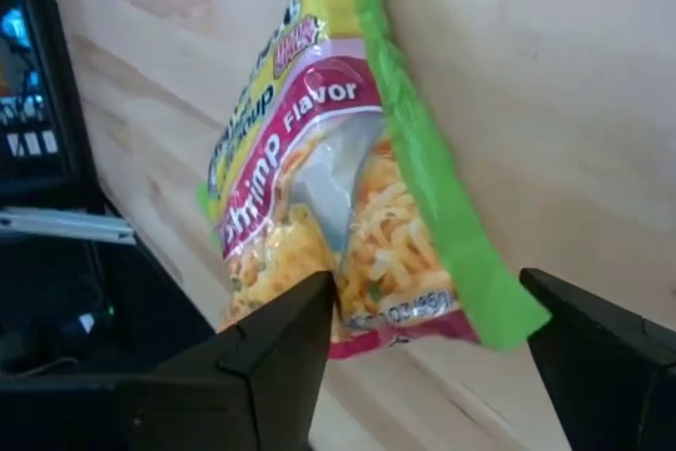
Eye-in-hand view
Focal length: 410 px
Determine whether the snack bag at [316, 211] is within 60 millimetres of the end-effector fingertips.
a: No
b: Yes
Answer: b
